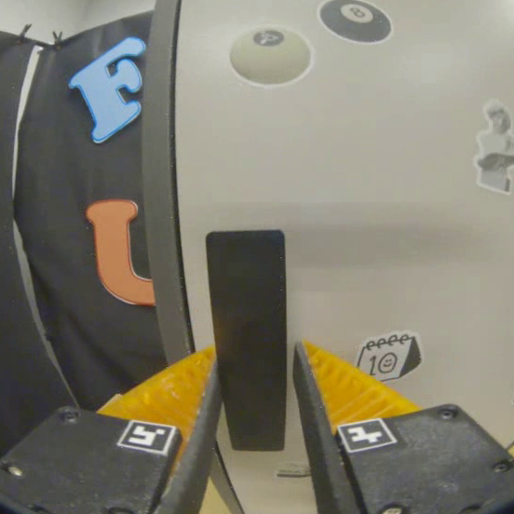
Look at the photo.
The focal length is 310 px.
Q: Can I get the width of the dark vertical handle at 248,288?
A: 3.3 cm
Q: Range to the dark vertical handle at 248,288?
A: 13.3 cm
